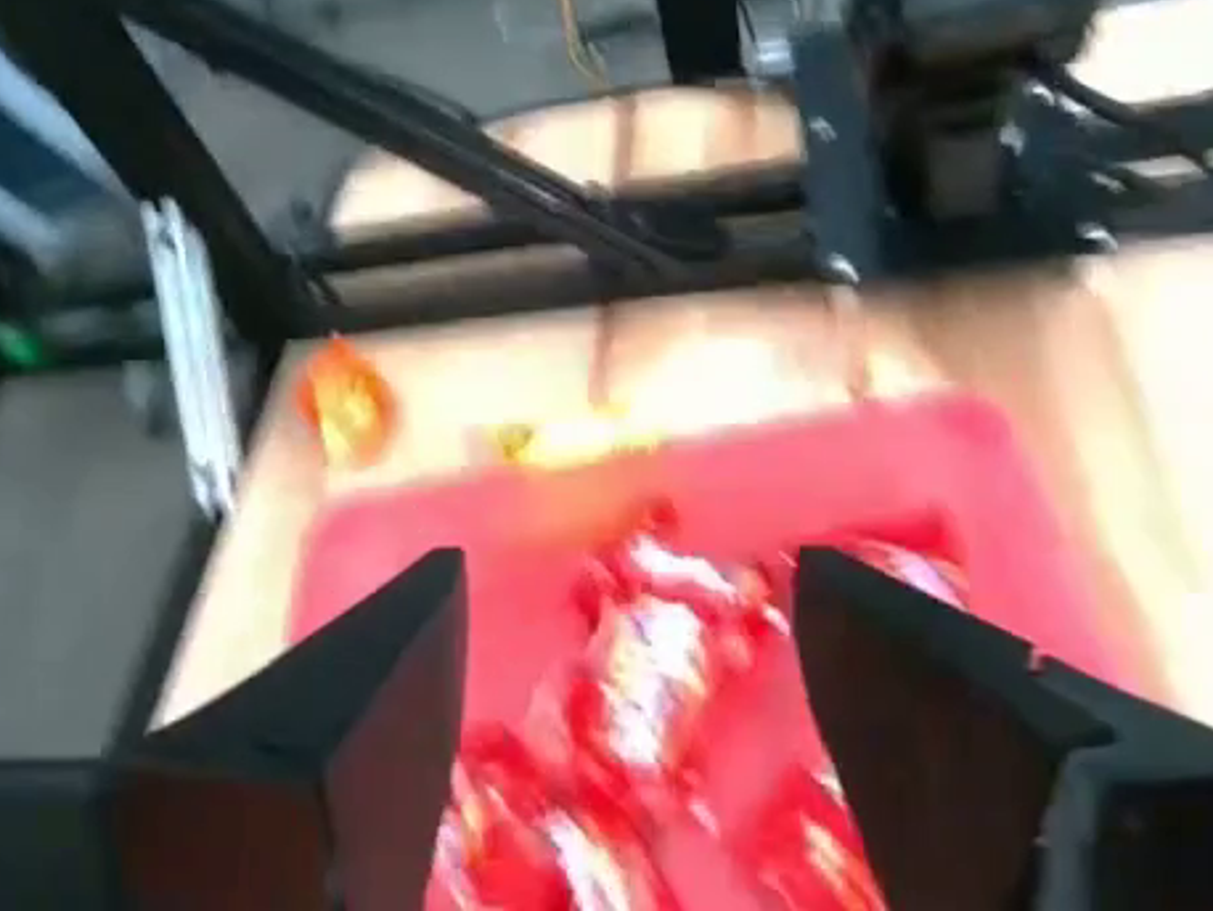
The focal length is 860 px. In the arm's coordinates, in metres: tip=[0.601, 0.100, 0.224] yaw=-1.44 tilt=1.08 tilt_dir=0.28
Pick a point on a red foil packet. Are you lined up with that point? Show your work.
Red foil packet: at (795, 848)
Going straight down, the gripper lands: below the picture
Gap right in the picture ≈ 0.010 m
Gap up in the picture ≈ 0.016 m
Picture right, in the arm's axes = (cos(yaw), sin(yaw)) = (cos(-1.44), sin(-1.44)) = (0.130, -0.991)
Picture up, in the arm's axes = (-sin(yaw), cos(yaw)) = (0.991, 0.130)
Move = gap right * picture right + gap up * picture up = 0.010 * (0.130, -0.991) + 0.016 * (0.991, 0.130) = (0.017, -0.008) m
New position = tip + move = (0.601, 0.100) + (0.017, -0.008) = (0.618, 0.092) m
Distance to move = sqrt(0.017^2 + (-0.008)^2) = 0.019 m
Lined up (within 0.02 m)? 0.019 < 0.02, so yes
